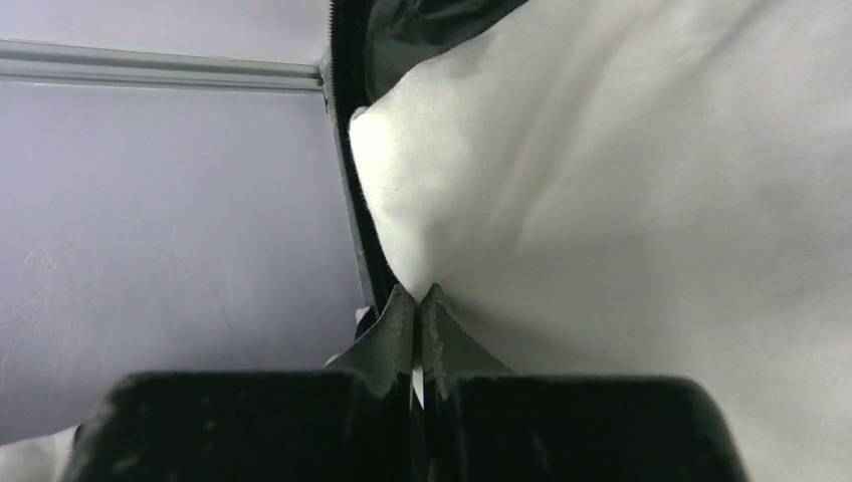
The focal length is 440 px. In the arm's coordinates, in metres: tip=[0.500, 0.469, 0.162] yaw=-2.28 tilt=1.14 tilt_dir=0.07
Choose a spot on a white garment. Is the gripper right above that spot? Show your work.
White garment: pixel (623, 201)
Spot straight below the gripper: (462, 283)
Error right in the image ≈ 0.025 m
Error up in the image ≈ 0.029 m
Image right, in the arm's axes = (cos(yaw), sin(yaw)) = (cos(-2.28), sin(-2.28)) = (-0.651, -0.759)
Image up, in the arm's axes = (-sin(yaw), cos(yaw)) = (0.759, -0.651)
Move = error right × image right + error up × image up = 0.025 × (-0.651, -0.759) + 0.029 × (0.759, -0.651) = (0.006, -0.038) m
New position = tip + move = (0.500, 0.469) + (0.006, -0.038) = (0.506, 0.431) m
Distance to move = √(0.006² + (-0.038)²) = 0.038 m
Lined up (within 0.02 m)? 0.038 ≥ 0.02, so no
